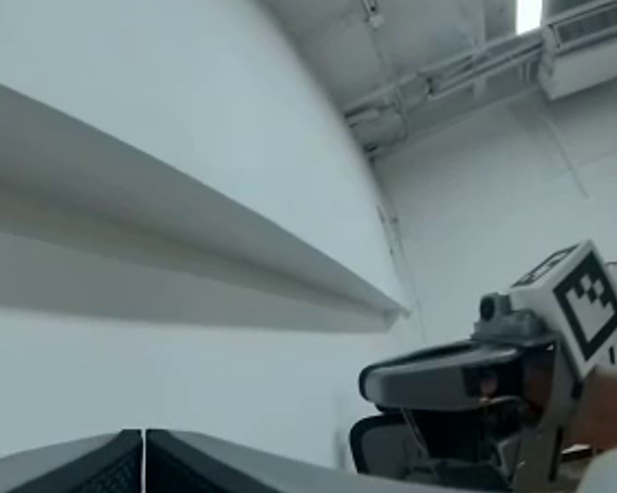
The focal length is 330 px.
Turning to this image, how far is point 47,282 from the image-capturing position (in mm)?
316

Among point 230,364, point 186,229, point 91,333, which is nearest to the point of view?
point 91,333

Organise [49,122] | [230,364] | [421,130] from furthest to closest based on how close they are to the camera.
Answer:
[421,130] > [230,364] > [49,122]

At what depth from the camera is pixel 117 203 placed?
41.2 cm

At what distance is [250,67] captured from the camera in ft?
2.842

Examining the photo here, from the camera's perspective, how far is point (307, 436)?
879 mm

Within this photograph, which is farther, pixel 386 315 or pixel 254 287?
pixel 386 315

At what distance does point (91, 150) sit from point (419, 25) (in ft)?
8.953

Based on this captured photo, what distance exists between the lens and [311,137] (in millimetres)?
1216

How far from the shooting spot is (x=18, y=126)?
0.221 m

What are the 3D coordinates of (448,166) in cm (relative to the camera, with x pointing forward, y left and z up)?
(349.0, -139.7, 77.1)

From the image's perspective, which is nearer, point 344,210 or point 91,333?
point 91,333

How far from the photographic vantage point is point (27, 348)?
0.878ft

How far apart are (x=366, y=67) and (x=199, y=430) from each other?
2.705 m

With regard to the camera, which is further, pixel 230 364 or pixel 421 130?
pixel 421 130

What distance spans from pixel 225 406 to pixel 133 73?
1.903 feet

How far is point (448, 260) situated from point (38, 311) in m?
3.461

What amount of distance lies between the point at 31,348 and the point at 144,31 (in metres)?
0.487

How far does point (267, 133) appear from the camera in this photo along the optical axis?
0.761 meters

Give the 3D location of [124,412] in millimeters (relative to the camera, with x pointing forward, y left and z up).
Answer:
(370, 231, -232)

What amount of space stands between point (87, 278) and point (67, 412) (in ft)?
0.606

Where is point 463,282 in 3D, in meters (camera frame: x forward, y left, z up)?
(3.282, -1.448, -0.312)

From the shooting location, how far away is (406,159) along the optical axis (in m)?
3.608
